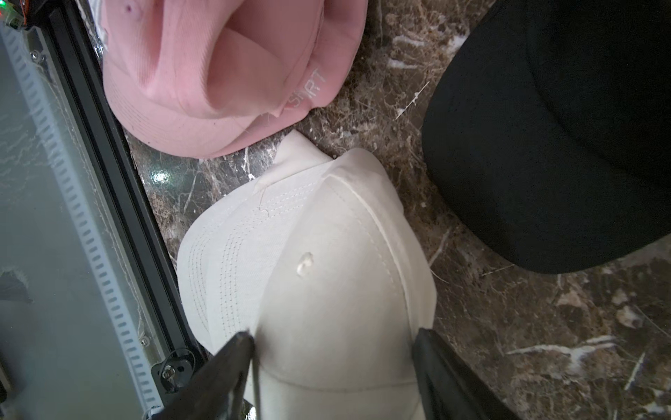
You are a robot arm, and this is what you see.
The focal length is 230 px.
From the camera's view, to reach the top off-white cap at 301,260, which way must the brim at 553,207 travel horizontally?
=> left
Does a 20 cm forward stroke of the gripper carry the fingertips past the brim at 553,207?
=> Yes.
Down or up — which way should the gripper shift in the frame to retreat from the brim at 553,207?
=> down
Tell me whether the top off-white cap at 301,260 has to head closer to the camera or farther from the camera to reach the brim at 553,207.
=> farther
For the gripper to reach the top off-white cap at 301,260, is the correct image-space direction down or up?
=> up
